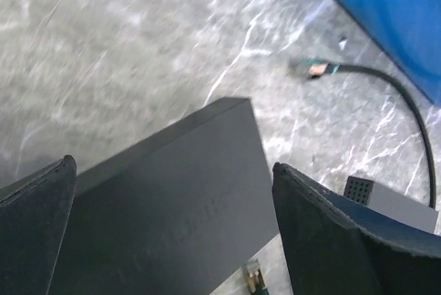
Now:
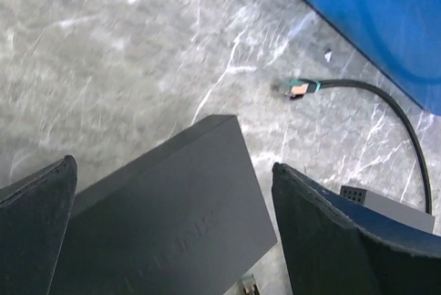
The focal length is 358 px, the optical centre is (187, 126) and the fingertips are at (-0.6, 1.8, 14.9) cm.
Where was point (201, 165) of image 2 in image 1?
[213, 147]
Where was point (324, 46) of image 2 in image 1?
[340, 33]
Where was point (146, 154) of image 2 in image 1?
[157, 134]
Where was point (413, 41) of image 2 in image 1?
[428, 34]
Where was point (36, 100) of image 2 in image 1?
[50, 72]
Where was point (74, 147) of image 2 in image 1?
[86, 123]
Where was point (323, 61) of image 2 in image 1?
[338, 49]
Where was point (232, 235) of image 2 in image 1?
[240, 219]
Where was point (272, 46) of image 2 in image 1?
[288, 30]
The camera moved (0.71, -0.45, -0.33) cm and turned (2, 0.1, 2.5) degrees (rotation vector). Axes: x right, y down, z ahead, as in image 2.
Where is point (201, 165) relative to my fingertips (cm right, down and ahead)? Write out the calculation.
Match in image 1: (213, 147)
Lens distortion: small
Without the rotation = (213, 147) rotated by (-2, -0.1, -2.5) degrees = (214, 158)
Disparity in x = 214 - 201 = 13 px
Pixels from centre = 214 - 187 = 27 px
Depth = (focal length · move right - pixels from centre · move ahead) / disparity = (358 · 0.71 - 27 · (-0.33)) / 13 = (254.18 - (-8.91)) / 13 = 263.09 / 13 = 20.2 cm
Right of the camera = (x - centre x) · depth / focal length = (201 - 187) · 20.2 / 358 = 0.8 cm
Down from the camera = (y - centre y) · depth / focal length = (165 - 126) · 20.2 / 358 = 2.2 cm
Offset = (right, down, depth) - fingertips = (0.8, 2.2, 20.2) - (-0.6, 1.8, 14.9) = (1.4, 0.4, 5.3) cm
Would the fingertips close on that exact spot? no
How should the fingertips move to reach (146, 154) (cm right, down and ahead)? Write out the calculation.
Match in image 1: (157, 134)
Lens distortion: small
Without the rotation = (157, 134) rotated by (-2, -0.1, -2.5) degrees = (157, 148)
Disparity in x = 157 - 146 = 11 px
Pixels from centre = 157 - 187 = -30 px
Depth = (focal length · move right - pixels from centre · move ahead) / disparity = (358 · 0.71 - (-30) · (-0.33)) / 11 = (254.18 - 9.9) / 11 = 244.28 / 11 = 22.2 cm
Right of the camera = (x - centre x) · depth / focal length = (146 - 187) · 22.2 / 358 = -2.5 cm
Down from the camera = (y - centre y) · depth / focal length = (154 - 126) · 22.2 / 358 = 1.7 cm
Offset = (right, down, depth) - fingertips = (-2.5, 1.7, 22.2) - (-0.6, 1.8, 14.9) = (-1.9, -0.1, 7.3) cm
Would the fingertips close on that exact spot? no
